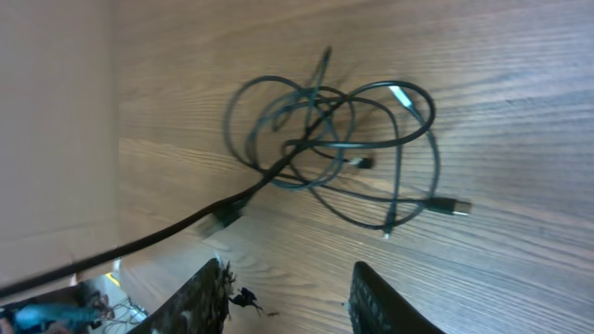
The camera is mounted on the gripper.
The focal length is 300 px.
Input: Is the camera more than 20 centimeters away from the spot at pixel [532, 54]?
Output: Yes
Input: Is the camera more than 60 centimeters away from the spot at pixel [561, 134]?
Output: No
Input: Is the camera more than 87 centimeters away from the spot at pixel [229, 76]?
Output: No
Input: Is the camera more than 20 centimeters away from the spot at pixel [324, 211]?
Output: Yes
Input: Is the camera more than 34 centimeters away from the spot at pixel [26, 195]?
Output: Yes
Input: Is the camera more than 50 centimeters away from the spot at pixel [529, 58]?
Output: No
